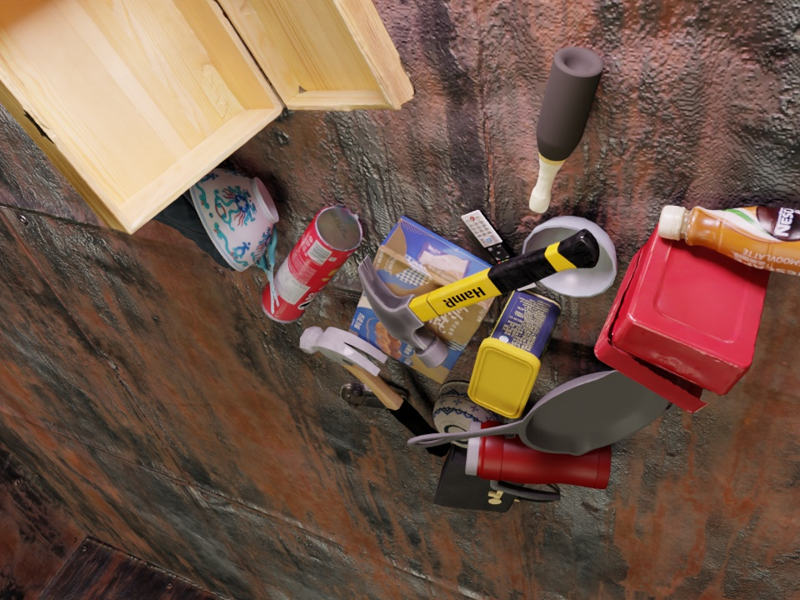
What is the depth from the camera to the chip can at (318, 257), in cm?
106.5
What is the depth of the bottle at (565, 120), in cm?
75.1
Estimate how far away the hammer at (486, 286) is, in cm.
86.7
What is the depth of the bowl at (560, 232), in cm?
85.0
